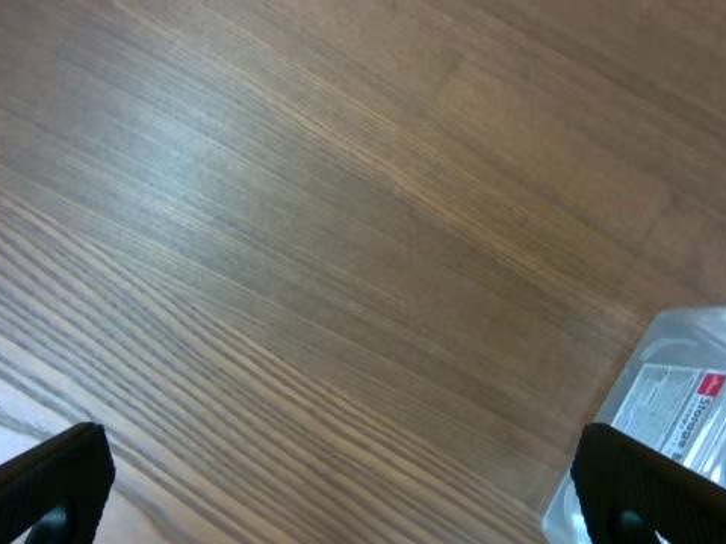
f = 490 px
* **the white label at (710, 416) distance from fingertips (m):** 0.205
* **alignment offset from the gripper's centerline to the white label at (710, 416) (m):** right: 0.162, down: 0.081
